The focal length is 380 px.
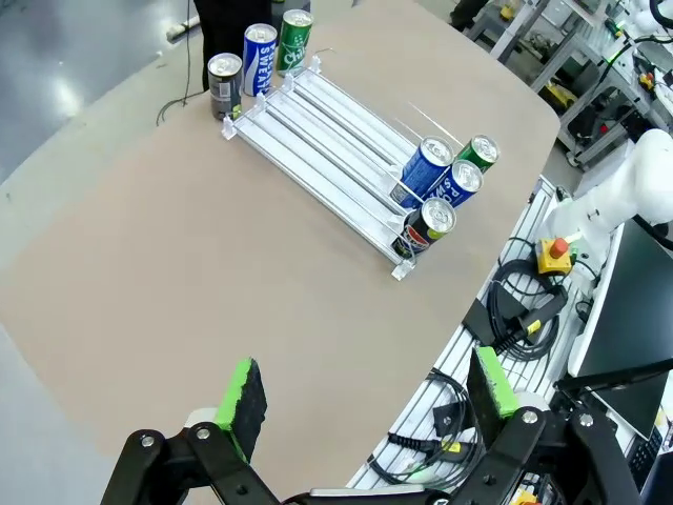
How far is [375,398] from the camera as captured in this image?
20.57 inches

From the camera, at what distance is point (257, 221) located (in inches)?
22.30

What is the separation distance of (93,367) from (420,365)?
480mm

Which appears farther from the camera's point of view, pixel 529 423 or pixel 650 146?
pixel 650 146

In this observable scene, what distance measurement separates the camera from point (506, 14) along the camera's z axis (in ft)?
6.270

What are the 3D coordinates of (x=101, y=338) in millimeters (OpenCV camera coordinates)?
(-330, 113, 459)

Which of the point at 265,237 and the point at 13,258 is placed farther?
the point at 13,258

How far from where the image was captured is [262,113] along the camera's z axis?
625mm

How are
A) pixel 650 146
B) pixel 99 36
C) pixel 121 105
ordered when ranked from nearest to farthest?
pixel 650 146, pixel 121 105, pixel 99 36

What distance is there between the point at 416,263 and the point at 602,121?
2.382 meters

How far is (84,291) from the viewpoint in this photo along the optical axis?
0.472 m

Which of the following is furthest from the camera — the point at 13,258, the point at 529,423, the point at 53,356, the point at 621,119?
the point at 621,119

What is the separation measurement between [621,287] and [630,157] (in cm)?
35.3

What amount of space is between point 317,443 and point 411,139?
54.7cm

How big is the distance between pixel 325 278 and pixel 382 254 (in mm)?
101

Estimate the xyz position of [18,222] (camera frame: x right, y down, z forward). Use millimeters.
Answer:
(-1393, -154, 1252)

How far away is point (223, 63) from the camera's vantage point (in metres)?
0.514

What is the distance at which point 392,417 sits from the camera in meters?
0.518

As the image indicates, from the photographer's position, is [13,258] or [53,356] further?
[13,258]

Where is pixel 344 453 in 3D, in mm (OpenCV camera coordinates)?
(12, 274, 486)

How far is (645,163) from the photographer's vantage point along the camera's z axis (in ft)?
1.874

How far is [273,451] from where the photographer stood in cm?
46.7

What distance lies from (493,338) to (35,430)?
157.7 centimetres
